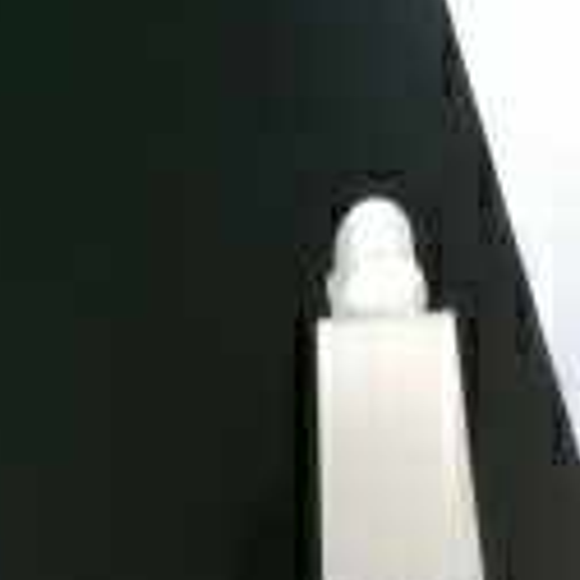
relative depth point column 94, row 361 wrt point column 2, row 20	-5.4 centimeters
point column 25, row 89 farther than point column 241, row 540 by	6.4 centimeters
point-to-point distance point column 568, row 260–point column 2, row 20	18.4 centimeters
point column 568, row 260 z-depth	19.9 centimeters
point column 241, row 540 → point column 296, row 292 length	4.5 centimeters
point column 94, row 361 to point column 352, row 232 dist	7.1 centimeters
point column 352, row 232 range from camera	17.6 centimeters
